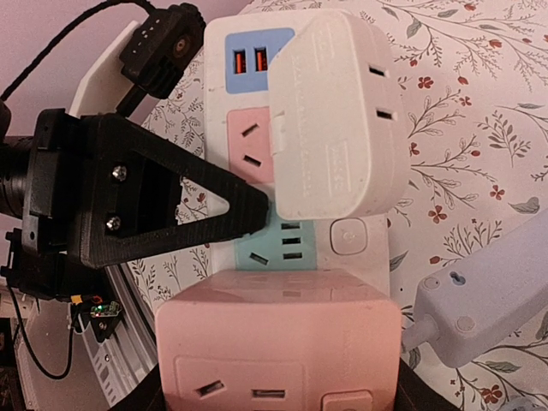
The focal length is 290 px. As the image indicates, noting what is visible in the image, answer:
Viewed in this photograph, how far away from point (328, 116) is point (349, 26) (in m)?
0.028

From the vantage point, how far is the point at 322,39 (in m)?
0.080

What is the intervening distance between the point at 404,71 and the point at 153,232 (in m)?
0.278

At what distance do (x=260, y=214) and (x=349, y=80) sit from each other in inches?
2.60

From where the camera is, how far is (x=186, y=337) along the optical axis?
0.062 m

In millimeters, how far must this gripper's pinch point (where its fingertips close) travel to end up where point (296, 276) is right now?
30

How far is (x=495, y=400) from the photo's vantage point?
13.3 centimetres

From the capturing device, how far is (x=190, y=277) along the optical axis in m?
0.299

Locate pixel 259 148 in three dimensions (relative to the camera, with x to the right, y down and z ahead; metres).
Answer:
(-0.007, -0.024, 0.125)

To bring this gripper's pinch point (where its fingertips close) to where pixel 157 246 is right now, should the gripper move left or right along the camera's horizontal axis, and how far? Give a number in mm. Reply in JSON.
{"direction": "left", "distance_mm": 50}

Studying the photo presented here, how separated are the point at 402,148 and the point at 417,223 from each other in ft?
0.521

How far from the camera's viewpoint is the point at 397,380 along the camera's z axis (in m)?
0.064

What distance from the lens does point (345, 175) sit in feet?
0.254

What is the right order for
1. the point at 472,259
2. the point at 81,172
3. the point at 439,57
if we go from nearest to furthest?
the point at 81,172, the point at 472,259, the point at 439,57

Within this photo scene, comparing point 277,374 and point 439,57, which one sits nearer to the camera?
point 277,374

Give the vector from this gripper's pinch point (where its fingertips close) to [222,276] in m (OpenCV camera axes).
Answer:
(-0.021, -0.026, 0.011)

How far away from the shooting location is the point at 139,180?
0.122 metres

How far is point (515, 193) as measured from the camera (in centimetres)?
17.6

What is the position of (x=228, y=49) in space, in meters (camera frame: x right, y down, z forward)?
(-0.023, -0.074, 0.125)

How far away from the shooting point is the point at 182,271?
308mm

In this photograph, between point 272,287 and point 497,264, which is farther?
point 497,264

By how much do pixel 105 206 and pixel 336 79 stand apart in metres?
0.099

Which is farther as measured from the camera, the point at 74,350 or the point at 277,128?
the point at 74,350

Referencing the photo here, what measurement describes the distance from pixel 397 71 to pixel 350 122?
24.8 cm

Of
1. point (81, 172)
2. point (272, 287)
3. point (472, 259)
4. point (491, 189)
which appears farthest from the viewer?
point (491, 189)

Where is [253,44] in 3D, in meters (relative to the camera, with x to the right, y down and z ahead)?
(-0.011, -0.076, 0.125)

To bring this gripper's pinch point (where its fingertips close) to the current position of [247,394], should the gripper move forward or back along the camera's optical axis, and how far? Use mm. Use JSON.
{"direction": "back", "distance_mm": 34}
